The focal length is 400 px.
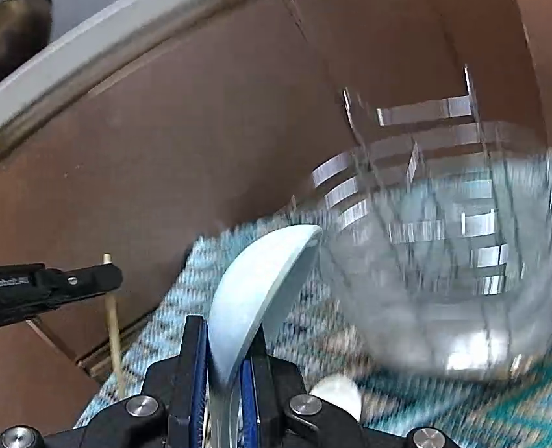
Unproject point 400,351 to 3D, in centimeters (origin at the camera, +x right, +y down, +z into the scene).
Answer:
(8.5, 8.4, 24.9)

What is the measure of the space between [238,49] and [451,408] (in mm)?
507

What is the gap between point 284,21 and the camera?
21.56 inches

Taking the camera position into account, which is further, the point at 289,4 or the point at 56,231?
the point at 289,4

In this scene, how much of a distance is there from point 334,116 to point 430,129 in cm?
23.0

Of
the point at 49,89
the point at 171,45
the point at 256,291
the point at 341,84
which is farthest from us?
the point at 341,84

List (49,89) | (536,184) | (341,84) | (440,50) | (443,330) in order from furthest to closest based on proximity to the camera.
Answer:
(440,50)
(341,84)
(49,89)
(536,184)
(443,330)

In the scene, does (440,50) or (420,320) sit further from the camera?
(440,50)

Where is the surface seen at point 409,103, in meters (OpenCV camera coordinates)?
(0.251, -0.220, 0.690)

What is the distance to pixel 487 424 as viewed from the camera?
196 mm

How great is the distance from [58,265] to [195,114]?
0.291 metres

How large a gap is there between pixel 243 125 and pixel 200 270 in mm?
220

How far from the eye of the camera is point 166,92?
507 millimetres

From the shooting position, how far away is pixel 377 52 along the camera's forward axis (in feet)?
2.069

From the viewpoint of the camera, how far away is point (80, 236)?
51.3cm

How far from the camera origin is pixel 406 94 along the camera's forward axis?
682 mm

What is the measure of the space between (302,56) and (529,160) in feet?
1.204

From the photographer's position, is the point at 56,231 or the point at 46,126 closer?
the point at 46,126

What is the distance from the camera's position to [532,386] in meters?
0.198

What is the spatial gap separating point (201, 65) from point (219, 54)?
0.102ft

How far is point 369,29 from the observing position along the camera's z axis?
0.612 m

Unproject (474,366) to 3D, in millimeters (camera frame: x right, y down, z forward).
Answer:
(127, 88, 219)

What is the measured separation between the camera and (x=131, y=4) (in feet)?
1.448
